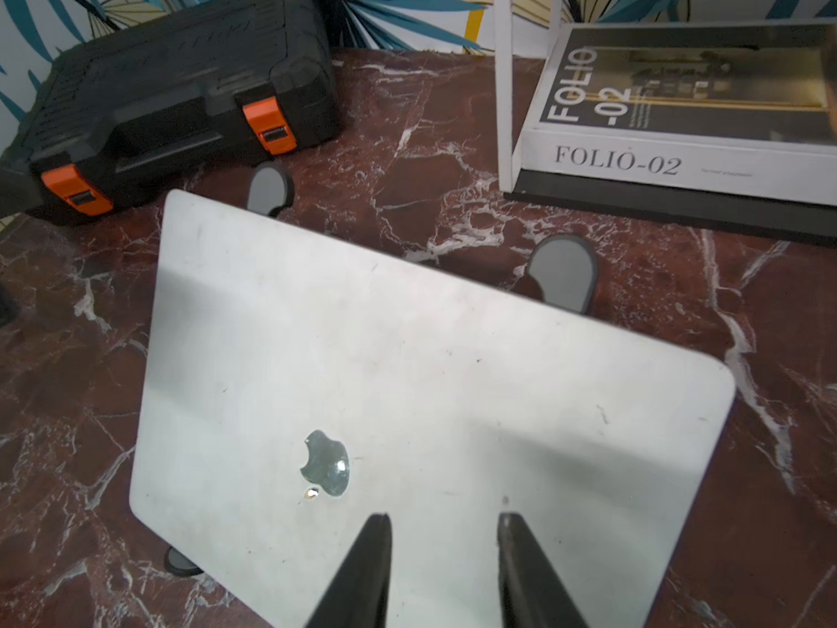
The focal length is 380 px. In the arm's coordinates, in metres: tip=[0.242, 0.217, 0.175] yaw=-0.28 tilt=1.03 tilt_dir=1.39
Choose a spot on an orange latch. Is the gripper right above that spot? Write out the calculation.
Orange latch: at (265, 116)
Spot straight below the gripper: (475, 550)
Offset right in the image ≈ -0.213 m
Offset up in the image ≈ 0.374 m
Image right, in the arm's axes = (cos(yaw), sin(yaw)) = (cos(-0.28), sin(-0.28)) = (0.961, -0.276)
Image up, in the arm's axes = (-sin(yaw), cos(yaw)) = (0.276, 0.961)
Move = offset right · image right + offset up · image up = -0.213 · (0.961, -0.276) + 0.374 · (0.276, 0.961) = (-0.101, 0.418) m
Target = tip + move = (0.242, 0.217) + (-0.101, 0.418) = (0.141, 0.635) m
Length of the move = √((-0.101)² + 0.418²) = 0.430 m
Lined up (within 0.02 m)? 0.430 ≥ 0.02, so no
